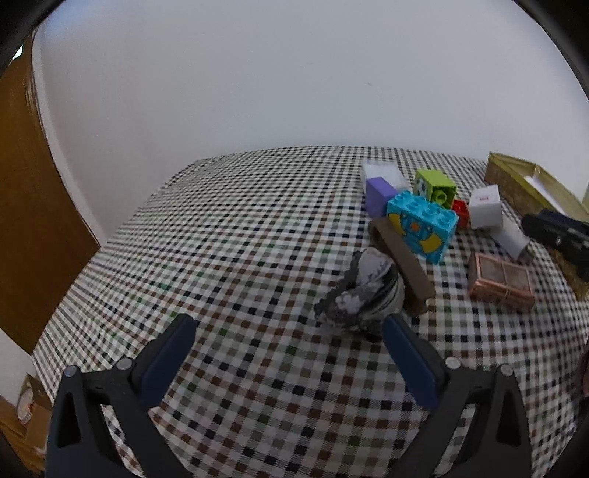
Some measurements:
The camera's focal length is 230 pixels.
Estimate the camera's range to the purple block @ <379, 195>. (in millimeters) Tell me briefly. The estimated depth of the purple block @ <379, 195> from the camera is 218 mm.
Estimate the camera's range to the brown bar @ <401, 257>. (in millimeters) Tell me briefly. The estimated depth of the brown bar @ <401, 257> from the camera is 174 mm.
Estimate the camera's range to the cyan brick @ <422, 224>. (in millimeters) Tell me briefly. The estimated depth of the cyan brick @ <422, 224> from the camera is 181 mm.
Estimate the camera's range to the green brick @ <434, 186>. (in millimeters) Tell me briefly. The estimated depth of the green brick @ <434, 186> from the camera is 185 mm.
